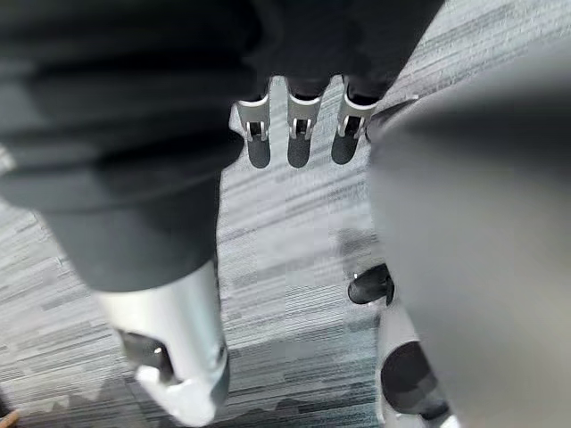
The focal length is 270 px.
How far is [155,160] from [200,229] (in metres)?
0.029

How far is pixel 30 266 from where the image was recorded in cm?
96.8

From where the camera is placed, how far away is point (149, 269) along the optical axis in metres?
0.087

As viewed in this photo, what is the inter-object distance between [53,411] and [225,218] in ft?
3.911

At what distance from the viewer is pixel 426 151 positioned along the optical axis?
138 millimetres

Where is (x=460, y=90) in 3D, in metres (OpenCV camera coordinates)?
(0.088, -0.065, 0.130)

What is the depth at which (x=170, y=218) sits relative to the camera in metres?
0.080

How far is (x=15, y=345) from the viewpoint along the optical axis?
1093 mm

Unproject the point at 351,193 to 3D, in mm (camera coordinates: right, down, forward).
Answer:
(173, -75, 640)

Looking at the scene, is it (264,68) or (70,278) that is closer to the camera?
(264,68)

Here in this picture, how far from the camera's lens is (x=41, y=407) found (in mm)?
1130

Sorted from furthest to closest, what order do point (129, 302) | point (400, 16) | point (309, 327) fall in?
1. point (309, 327)
2. point (129, 302)
3. point (400, 16)

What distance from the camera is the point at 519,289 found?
4.00 inches

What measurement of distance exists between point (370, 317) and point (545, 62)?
678 millimetres

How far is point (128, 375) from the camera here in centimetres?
95.0

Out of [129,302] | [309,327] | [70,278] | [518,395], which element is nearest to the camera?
[129,302]

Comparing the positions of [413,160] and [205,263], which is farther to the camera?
[413,160]

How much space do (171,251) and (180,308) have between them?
2.5 centimetres

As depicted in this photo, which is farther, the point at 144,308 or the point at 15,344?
the point at 15,344

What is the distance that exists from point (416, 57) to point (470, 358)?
0.619 m

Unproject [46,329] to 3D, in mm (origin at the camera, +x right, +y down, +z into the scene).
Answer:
(-880, 400, 1015)

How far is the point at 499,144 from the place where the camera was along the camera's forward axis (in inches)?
4.22

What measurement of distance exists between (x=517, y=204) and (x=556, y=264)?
0.079ft
